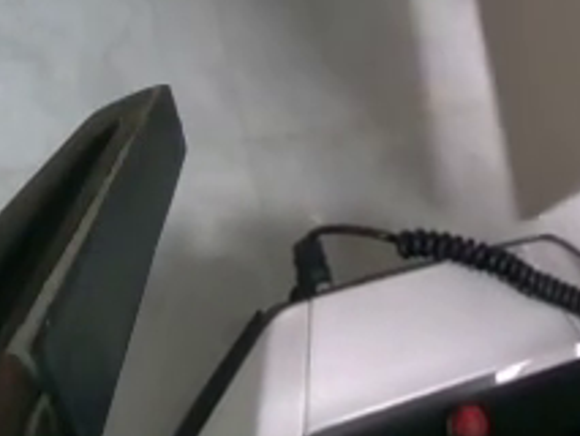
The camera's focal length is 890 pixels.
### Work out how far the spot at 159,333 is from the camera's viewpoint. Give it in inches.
Maybe 33.1 in.

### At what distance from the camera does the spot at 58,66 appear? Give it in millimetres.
The spot at 58,66 sits about 873 mm away.

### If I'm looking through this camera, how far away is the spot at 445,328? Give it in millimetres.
Depth: 652 mm.

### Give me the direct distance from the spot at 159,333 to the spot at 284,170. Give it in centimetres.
Somewhere around 19.4 cm.

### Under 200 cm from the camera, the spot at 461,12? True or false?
true

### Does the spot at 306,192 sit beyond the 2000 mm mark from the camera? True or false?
false

